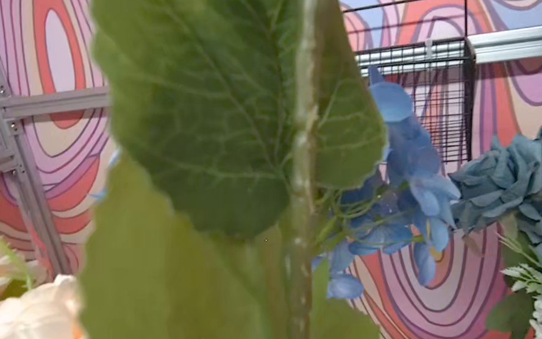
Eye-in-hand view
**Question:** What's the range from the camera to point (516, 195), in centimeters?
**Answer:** 28 centimeters

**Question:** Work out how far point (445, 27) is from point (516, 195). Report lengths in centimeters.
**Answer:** 29 centimeters

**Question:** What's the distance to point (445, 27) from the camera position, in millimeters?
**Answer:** 502 millimeters

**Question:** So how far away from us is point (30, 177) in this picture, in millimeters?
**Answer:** 830 millimeters

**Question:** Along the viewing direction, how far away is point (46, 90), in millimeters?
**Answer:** 775 millimeters

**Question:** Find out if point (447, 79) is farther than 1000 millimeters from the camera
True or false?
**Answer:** false

